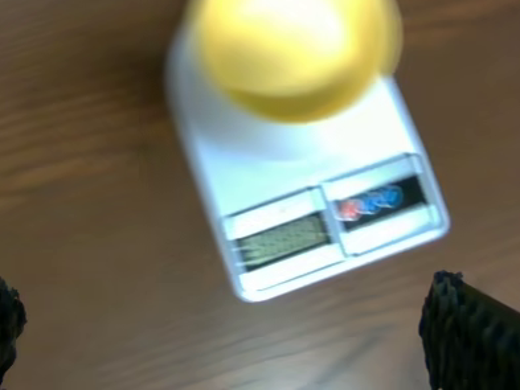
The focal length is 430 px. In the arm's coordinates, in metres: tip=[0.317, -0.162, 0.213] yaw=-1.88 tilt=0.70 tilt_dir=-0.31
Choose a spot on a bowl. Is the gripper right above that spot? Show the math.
Bowl: pixel (291, 25)
Going straight down, the gripper lands at: (223, 272)
Error right in the picture ≈ 0.045 m
Error up in the picture ≈ 0.162 m
Picture right, in the arm's axes = (cos(yaw), sin(yaw)) = (cos(-1.88), sin(-1.88)) = (-0.304, -0.953)
Picture up, in the arm's axes = (-sin(yaw), cos(yaw)) = (0.953, -0.304)
Move = error right × picture right + error up × picture up = 0.045 × (-0.304, -0.953) + 0.162 × (0.953, -0.304) = (0.141, -0.092) m
New position = tip + move = (0.317, -0.162) + (0.141, -0.092) = (0.458, -0.254) m
Length of the move = √(0.141² + (-0.092)²) = 0.168 m
Lined up (within 0.02 m)? 0.168 ≥ 0.02, so no
